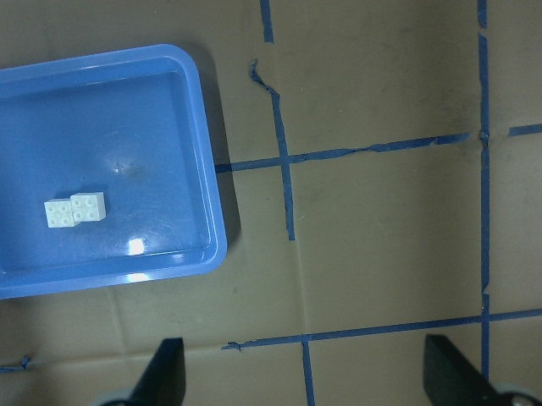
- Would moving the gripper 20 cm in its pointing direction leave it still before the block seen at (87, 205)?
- yes
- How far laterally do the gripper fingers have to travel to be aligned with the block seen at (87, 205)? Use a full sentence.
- The TCP must translate sideways to align with the block seen at (87, 205), by 23.6 cm left.
